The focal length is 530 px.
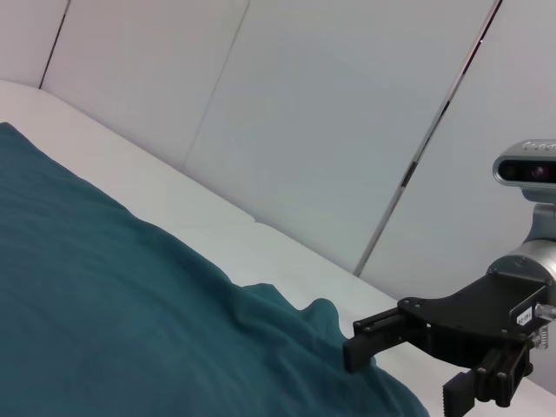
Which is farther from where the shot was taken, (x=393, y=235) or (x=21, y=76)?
(x=21, y=76)

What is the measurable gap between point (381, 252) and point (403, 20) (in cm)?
34.7

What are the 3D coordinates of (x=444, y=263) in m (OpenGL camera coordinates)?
(0.251, -0.076, -0.777)

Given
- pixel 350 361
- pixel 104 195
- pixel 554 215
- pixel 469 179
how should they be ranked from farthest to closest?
pixel 469 179, pixel 104 195, pixel 554 215, pixel 350 361

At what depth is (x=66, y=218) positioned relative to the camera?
0.55m

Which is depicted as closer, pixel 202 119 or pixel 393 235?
pixel 393 235

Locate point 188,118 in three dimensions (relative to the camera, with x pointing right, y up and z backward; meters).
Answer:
(-0.153, 0.171, -0.973)

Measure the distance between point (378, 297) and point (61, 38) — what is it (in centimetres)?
81.6

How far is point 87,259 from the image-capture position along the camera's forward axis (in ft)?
1.59

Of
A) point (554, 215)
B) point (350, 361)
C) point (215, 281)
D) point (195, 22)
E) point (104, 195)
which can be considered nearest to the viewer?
point (350, 361)

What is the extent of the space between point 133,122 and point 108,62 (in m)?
0.14

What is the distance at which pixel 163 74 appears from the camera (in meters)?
0.99

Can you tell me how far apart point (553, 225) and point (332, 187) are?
433mm

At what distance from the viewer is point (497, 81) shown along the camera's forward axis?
730 millimetres

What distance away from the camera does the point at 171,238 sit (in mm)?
603

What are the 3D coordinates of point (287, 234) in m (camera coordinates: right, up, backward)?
(0.027, -0.038, -0.887)

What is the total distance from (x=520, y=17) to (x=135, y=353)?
65.3 centimetres

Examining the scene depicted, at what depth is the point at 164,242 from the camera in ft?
1.93

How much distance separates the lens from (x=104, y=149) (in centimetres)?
88.6

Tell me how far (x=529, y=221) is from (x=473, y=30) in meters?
0.28

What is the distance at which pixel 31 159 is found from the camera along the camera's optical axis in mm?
671

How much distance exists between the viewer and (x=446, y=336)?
0.36m

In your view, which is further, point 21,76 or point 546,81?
point 21,76
